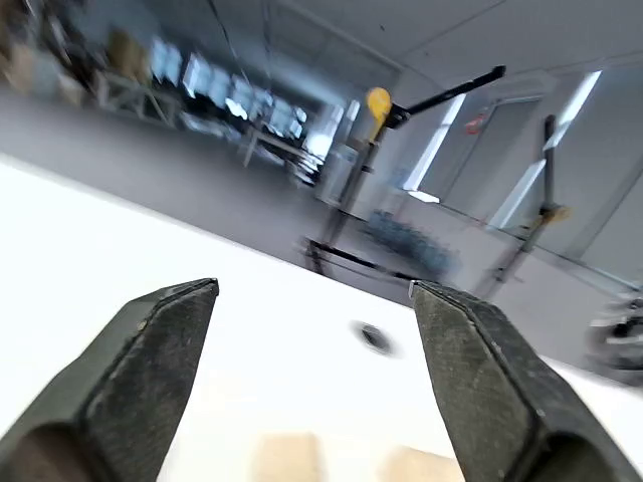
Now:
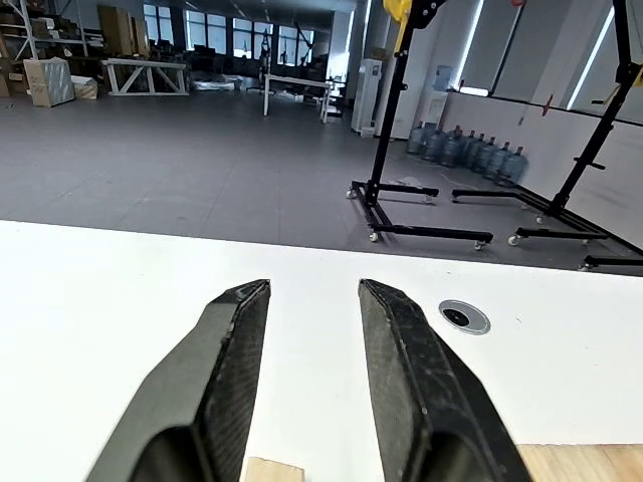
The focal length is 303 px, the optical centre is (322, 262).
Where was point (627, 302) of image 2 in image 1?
hidden
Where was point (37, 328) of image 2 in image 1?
out of view
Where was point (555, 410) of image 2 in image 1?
hidden
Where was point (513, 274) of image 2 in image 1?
hidden
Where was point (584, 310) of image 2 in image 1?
hidden
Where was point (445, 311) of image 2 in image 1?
[364, 331]
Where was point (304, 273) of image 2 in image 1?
[232, 266]
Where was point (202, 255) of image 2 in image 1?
[125, 222]
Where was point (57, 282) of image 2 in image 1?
out of view
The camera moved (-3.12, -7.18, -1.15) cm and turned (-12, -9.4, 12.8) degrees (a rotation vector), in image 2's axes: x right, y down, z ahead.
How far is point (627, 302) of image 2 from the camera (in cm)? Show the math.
Match in image 1: hidden, so can't triangulate
Depth ≈ 43.3 cm
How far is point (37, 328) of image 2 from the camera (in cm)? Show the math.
Match in image 1: out of view, so can't triangulate
Depth ≈ 27.5 cm
